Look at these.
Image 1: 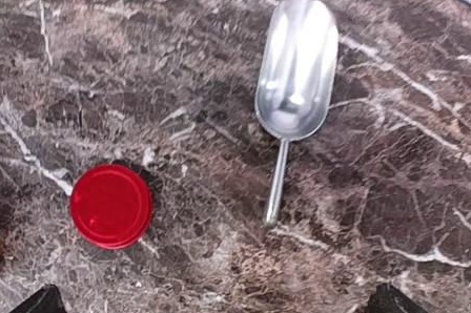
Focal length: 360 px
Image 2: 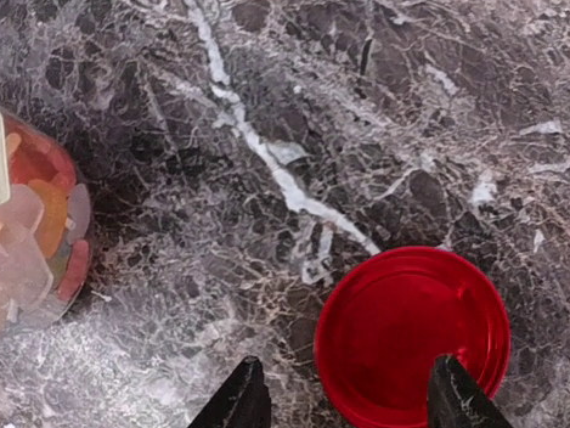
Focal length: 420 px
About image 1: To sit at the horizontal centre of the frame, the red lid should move right.
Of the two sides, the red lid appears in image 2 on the right.
